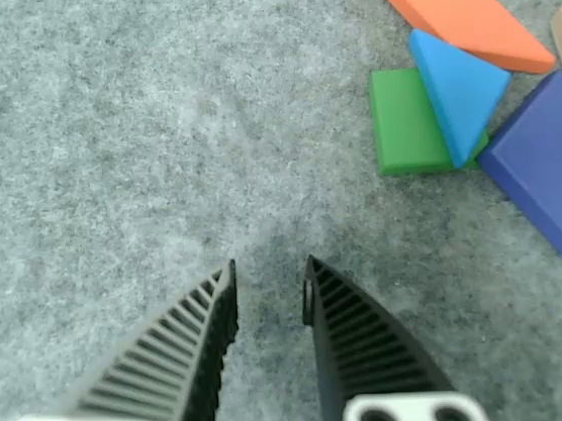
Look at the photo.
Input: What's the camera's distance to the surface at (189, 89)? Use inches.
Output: 6.4 inches
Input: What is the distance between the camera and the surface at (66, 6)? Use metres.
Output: 0.176 metres
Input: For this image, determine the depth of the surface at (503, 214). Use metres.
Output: 0.145 metres
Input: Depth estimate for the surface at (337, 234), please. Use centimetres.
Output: 14.6 centimetres
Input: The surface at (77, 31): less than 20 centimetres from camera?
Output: yes
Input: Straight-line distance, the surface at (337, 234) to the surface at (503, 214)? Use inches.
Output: 2.1 inches
